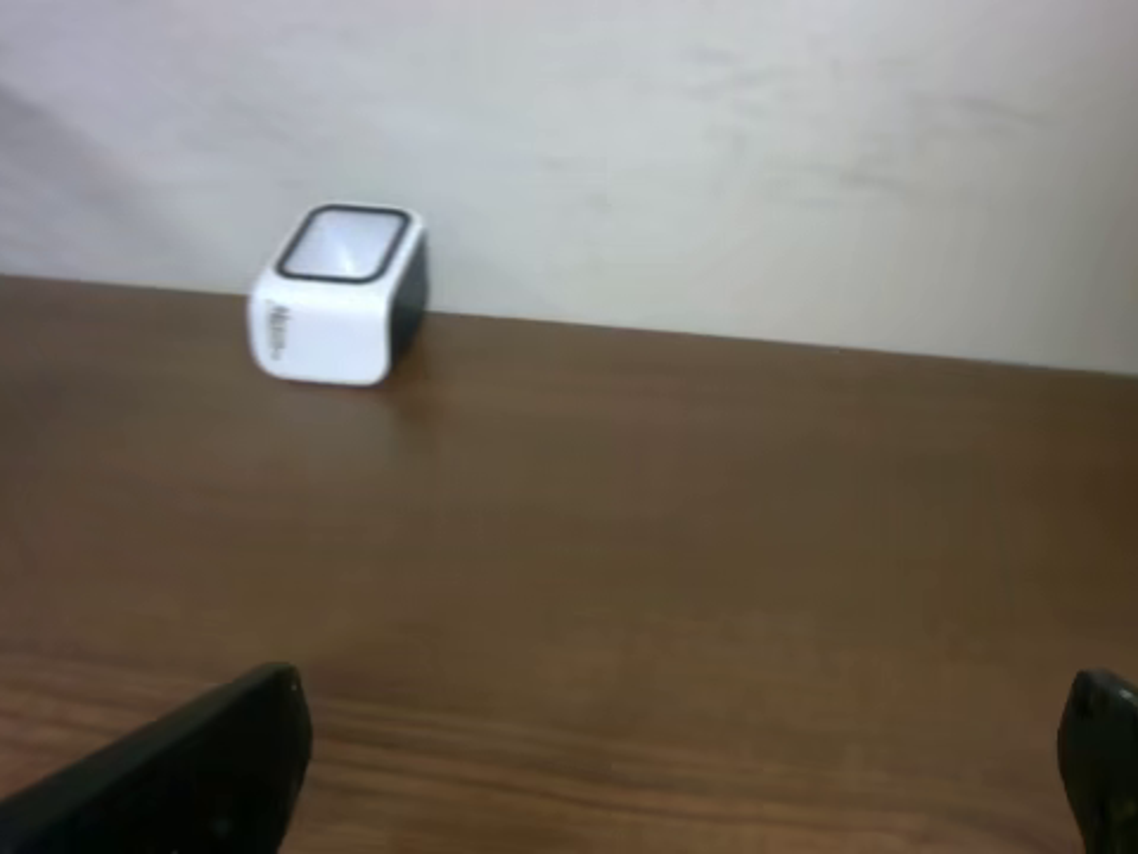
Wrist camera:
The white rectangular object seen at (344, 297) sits 49.4 cm from the camera.
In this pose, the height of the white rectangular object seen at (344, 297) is 8.2 cm.
